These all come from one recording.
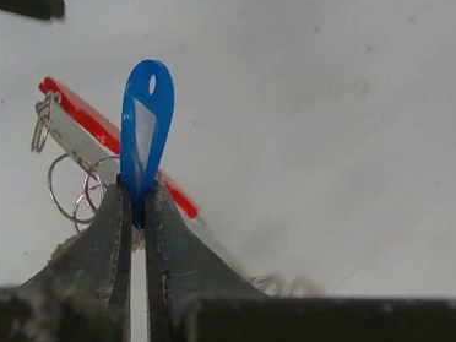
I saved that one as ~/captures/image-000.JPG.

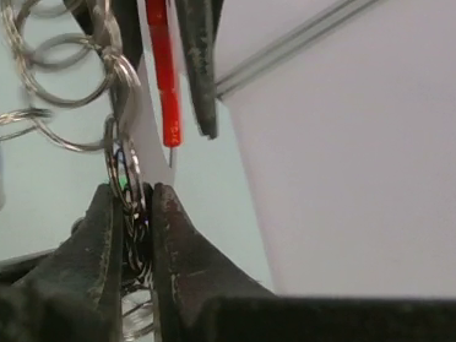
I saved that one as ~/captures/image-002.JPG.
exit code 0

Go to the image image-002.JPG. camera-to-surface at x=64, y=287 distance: 3.0 in
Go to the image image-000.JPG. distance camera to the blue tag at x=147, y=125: 5.1 in
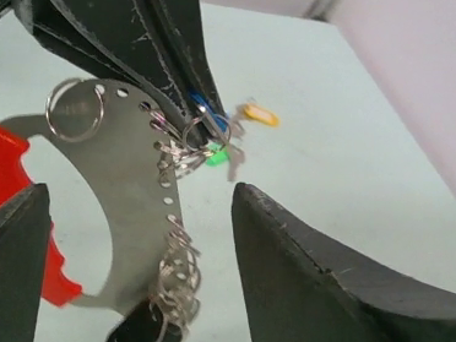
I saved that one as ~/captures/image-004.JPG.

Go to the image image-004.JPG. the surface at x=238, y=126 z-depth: 25.1 in
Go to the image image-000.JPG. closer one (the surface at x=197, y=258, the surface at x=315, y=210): The surface at x=197, y=258
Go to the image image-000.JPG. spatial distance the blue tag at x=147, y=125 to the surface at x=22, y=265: 11.2 in
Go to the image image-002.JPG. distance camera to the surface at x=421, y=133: 31.6 in
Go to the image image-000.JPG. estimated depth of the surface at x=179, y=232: 4.1 in
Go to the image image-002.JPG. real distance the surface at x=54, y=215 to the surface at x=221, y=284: 18.2 in
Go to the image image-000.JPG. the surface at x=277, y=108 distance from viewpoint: 17.2 in
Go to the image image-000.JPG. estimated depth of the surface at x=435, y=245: 17.2 in
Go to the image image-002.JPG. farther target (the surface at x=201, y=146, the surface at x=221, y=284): The surface at x=201, y=146
